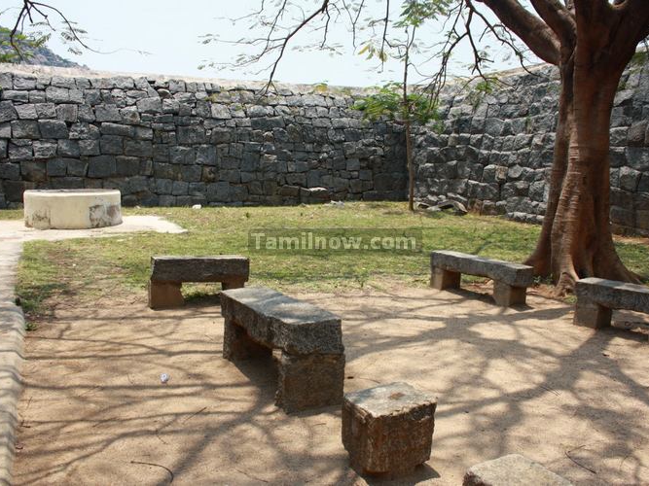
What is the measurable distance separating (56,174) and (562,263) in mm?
10551

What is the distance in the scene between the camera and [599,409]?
129 inches

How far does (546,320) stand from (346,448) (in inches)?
121

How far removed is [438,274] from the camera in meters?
6.26

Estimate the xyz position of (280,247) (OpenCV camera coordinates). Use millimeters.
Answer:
(-627, 63, 8482)

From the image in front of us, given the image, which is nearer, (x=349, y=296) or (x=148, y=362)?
(x=148, y=362)

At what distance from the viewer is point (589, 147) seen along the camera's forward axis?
6086mm

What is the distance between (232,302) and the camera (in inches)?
154

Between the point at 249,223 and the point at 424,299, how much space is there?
5806 mm

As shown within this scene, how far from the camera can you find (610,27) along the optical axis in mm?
5744

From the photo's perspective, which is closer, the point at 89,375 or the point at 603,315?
the point at 89,375

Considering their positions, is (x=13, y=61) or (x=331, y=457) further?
(x=13, y=61)

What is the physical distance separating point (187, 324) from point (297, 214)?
314 inches

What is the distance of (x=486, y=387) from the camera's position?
357 centimetres

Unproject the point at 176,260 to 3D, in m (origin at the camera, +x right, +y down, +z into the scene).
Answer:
(-1.29, 0.16, 5.19)

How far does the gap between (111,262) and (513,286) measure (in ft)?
14.9

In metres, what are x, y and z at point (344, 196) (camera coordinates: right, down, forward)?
(0.54, -1.21, 15.47)

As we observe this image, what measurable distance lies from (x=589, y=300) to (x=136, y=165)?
10.8 m

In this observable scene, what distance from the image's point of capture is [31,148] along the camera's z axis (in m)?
12.3

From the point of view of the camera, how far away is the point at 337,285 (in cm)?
623

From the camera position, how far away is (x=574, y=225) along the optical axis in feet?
20.2

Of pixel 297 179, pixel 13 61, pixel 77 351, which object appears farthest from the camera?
pixel 297 179

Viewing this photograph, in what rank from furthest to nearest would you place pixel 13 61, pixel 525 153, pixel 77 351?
pixel 525 153, pixel 13 61, pixel 77 351
